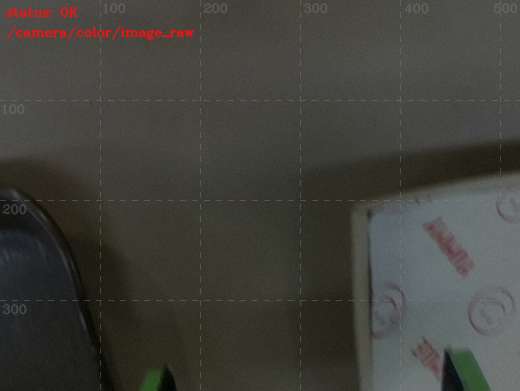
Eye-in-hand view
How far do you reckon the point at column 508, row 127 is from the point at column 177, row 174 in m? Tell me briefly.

Just about 0.111 m.

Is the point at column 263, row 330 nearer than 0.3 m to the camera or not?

Yes

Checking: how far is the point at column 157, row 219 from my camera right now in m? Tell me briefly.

0.163 m or so.

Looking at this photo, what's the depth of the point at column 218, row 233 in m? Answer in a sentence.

I'd say 0.162 m.

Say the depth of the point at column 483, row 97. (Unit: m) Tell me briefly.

Close to 0.148 m.

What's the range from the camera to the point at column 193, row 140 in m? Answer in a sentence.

I'd estimate 0.157 m.

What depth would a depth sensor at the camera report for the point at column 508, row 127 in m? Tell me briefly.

Roughly 0.149 m from the viewpoint.

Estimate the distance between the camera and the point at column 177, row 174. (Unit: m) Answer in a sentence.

It's roughly 0.159 m from the lens.

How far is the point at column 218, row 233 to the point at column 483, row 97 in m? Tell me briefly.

roughly 0.099 m

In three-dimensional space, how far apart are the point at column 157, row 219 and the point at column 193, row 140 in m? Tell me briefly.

Looks like 0.029 m.

